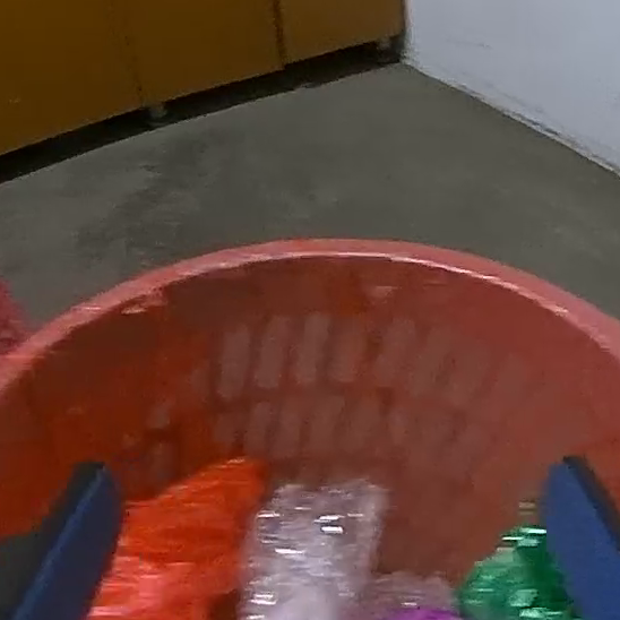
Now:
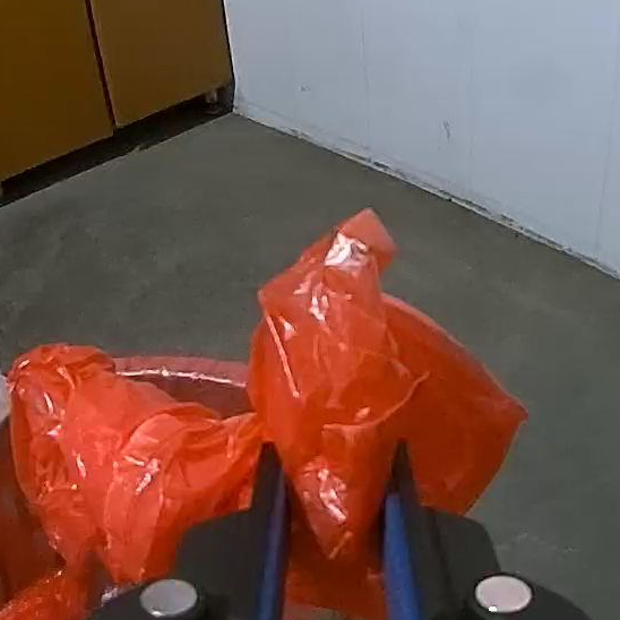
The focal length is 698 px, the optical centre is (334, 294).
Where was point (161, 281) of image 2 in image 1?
[320, 215]
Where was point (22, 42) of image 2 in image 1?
out of view
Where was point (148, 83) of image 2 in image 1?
[320, 22]
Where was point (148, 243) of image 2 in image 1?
[310, 177]
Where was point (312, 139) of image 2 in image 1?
[481, 97]
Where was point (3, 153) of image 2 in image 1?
[168, 74]
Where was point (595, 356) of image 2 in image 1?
out of view
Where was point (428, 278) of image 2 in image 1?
[588, 246]
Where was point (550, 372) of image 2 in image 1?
out of view
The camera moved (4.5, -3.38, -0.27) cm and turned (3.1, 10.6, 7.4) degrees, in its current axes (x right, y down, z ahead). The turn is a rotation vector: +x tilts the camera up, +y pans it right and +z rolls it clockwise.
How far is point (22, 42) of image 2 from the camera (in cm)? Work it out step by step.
In image 1: out of view, so can't triangulate
Depth ≈ 143.6 cm
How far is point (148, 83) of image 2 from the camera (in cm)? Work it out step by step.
In image 1: (320, 22)
Lens distortion: too large to triangulate
Depth ≈ 170.4 cm
